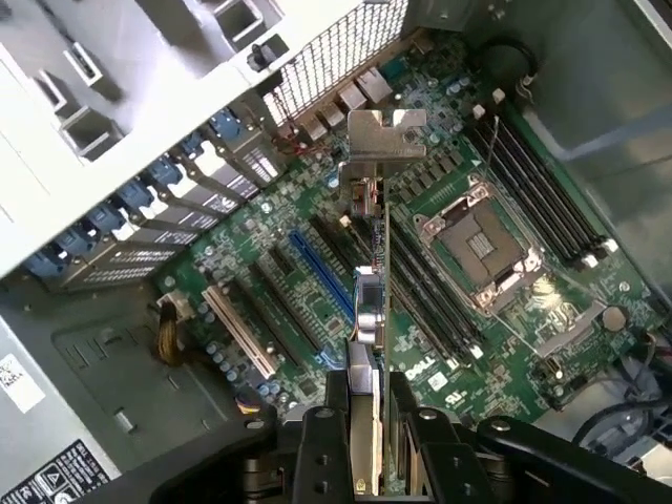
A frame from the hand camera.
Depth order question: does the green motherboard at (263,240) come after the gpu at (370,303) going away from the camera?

yep

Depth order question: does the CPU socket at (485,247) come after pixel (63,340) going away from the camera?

yep

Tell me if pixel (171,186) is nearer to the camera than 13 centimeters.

nope

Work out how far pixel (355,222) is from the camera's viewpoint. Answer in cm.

around 32.6 centimeters

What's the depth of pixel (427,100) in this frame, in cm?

around 33.5 centimeters

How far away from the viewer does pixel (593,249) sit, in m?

around 0.320 meters

